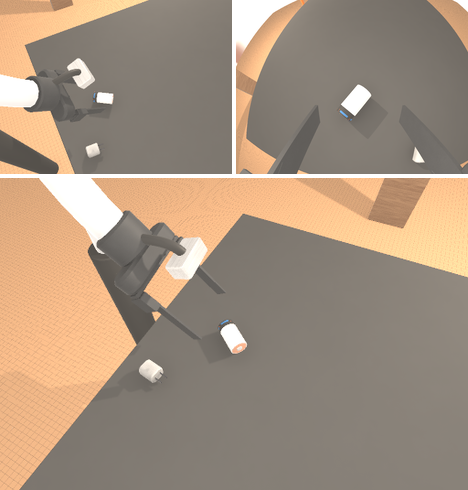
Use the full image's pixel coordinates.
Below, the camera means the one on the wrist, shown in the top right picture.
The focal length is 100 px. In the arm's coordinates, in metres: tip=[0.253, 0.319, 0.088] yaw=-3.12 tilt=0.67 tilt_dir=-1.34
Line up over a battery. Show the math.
Battery: pixel (354, 102)
Going straight down, the gripper lands at: (364, 120)
Error right in the image ≈ -0.015 m
Error up in the image ≈ 0.028 m
Image right, in the arm's axes = (cos(yaw), sin(yaw)) = (cos(-3.12), sin(-3.12)) = (-1.000, -0.022)
Image up, in the arm's axes = (-sin(yaw), cos(yaw)) = (0.022, -1.000)
Move = error right × image right + error up × image up = -0.015 × (-1.000, -0.022) + 0.028 × (0.022, -1.000) = (0.016, -0.028) m
Target = tip + move = (0.253, 0.319) + (0.016, -0.028) = (0.269, 0.291) m
Distance to move = √(0.016² + (-0.028)²) = 0.032 m
Lined up already (within 0.02 m)? 0.032 ≥ 0.02, so no
